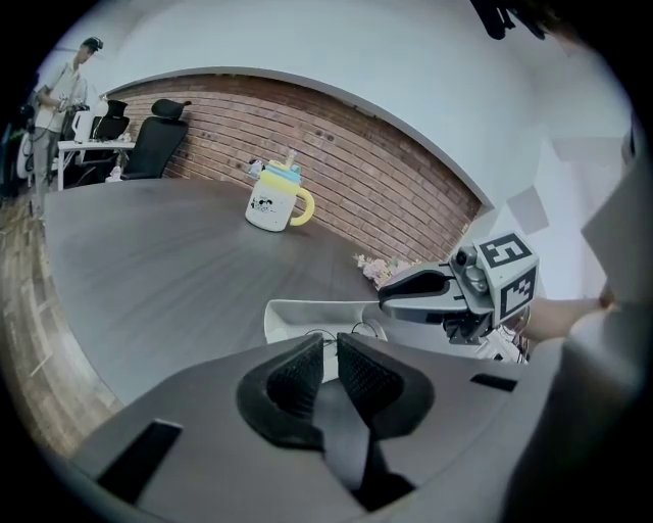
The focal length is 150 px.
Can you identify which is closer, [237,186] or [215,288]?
[215,288]

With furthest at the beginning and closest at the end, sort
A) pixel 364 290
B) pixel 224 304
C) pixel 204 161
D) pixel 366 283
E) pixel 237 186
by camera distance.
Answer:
pixel 204 161
pixel 237 186
pixel 366 283
pixel 364 290
pixel 224 304

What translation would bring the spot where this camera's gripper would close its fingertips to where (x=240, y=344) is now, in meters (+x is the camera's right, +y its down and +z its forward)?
(-0.092, 0.028, 0.016)

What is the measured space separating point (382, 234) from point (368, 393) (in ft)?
3.006

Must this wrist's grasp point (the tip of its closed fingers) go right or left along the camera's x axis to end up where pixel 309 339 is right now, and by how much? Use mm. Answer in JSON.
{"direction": "left", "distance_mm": 20}

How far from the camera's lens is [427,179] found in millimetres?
759

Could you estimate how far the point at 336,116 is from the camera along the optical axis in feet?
2.193

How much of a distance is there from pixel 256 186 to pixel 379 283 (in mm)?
398

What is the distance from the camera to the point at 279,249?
331 millimetres

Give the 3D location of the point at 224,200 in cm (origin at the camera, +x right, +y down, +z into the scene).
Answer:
(-33.4, -19.5, 42.9)

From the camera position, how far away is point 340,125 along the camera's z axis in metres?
0.686

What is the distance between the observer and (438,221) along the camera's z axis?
0.846 metres

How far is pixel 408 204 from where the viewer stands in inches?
32.49

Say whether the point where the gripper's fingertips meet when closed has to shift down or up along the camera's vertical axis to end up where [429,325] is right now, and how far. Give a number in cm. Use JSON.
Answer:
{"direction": "down", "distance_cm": 12.7}

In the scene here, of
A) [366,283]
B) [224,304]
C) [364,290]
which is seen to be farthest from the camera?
[366,283]

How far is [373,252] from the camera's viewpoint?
3.107ft

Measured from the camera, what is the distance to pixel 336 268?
397 millimetres

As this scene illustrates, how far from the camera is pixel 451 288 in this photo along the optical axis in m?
0.156

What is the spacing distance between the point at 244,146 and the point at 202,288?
100.4 cm

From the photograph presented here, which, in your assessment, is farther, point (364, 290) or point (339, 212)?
point (339, 212)

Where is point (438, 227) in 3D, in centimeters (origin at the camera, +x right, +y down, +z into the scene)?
(71.2, -21.4, 85.9)

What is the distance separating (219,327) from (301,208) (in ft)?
2.725

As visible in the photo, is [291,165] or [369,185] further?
[369,185]

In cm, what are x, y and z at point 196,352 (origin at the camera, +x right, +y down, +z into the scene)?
(-11.2, 7.9, 9.6)

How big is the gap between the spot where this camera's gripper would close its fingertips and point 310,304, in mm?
88

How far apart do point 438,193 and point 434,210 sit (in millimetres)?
111

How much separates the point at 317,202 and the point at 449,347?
869 millimetres
